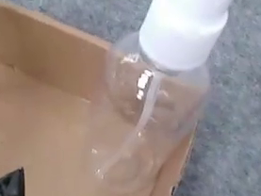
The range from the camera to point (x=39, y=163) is 22.4 centimetres.
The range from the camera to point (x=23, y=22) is 21.1 centimetres.
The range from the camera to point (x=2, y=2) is 20.7 centimetres.
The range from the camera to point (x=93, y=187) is 22.4 centimetres.
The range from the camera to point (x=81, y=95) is 24.7 centimetres.
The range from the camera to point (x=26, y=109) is 23.7 centimetres.
